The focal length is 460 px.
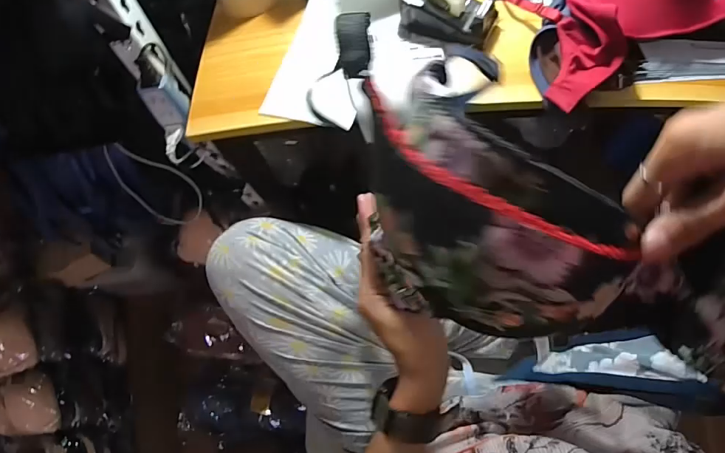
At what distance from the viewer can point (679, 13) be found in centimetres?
36.5

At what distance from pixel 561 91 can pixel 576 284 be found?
295 mm

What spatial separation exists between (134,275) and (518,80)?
0.851 metres

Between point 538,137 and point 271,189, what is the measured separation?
38.0cm

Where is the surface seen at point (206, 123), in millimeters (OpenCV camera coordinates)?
(-169, -105, 452)

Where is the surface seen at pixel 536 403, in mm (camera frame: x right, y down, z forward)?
(180, 196, 441)

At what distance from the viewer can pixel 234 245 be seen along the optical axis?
0.464m

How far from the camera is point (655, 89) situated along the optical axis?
392mm

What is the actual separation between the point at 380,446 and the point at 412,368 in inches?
2.71

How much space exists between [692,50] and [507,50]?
0.235 metres

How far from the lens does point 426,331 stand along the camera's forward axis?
0.314m

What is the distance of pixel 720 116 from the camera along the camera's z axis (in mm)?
144

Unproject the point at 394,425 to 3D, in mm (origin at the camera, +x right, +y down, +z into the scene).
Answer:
(17, 145, 310)

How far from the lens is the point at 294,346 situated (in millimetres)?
464

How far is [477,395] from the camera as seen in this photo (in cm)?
43.9

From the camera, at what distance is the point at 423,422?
31.2 centimetres

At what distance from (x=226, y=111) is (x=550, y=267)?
0.392 m

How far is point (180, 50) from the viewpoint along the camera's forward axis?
0.544 metres
